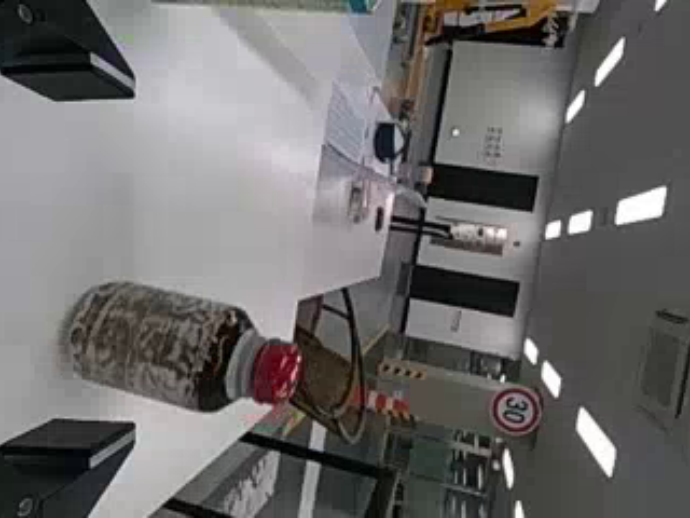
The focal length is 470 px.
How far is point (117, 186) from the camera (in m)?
0.291
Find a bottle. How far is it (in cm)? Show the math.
Pixel: (169, 346)
Edges: (69, 322), (299, 379)
Apparent size = sqrt((299 - 69)^2 + (379 - 322)^2) = 237 px
Physical size ≈ 13.7 cm
Depth = focal length * physical size / apparent size = 470 * 13.7 / 237 = 27.2 cm
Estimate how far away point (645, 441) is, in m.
3.498
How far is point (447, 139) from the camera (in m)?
8.284
